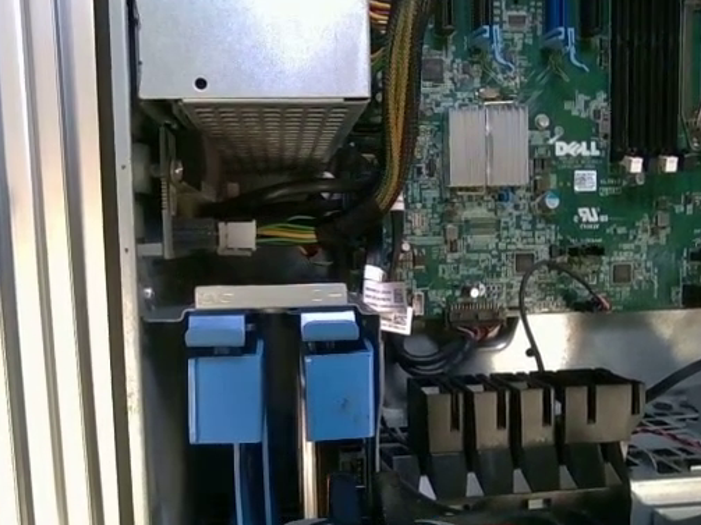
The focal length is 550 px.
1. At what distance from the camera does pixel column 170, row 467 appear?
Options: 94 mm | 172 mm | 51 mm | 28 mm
172 mm
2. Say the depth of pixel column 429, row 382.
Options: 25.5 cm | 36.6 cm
25.5 cm
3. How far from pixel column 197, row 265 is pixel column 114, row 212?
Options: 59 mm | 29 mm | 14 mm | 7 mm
59 mm
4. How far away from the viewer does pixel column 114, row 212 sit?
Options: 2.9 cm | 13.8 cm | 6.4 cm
13.8 cm
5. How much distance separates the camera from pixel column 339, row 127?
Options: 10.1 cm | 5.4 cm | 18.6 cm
18.6 cm
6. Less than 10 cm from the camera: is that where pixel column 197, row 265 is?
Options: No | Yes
No
